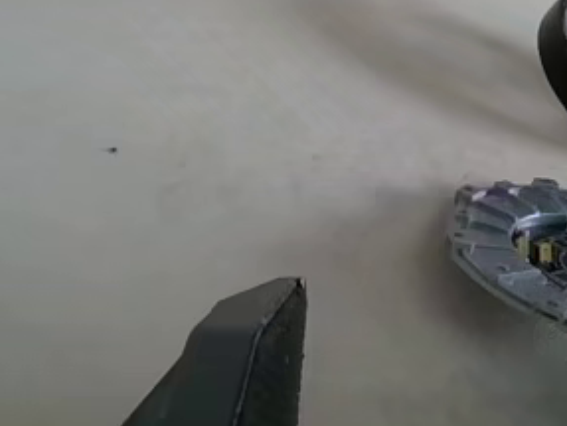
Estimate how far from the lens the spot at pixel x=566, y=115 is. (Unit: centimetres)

That's 26.2cm.

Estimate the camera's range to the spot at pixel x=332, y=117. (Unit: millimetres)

Somewhere near 226mm.

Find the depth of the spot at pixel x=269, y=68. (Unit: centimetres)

Estimated at 23.8cm.

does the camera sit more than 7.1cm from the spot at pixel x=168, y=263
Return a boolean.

True

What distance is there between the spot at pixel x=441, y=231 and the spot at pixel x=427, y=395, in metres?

That's roughly 0.055m.

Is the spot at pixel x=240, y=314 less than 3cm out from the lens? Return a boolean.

False

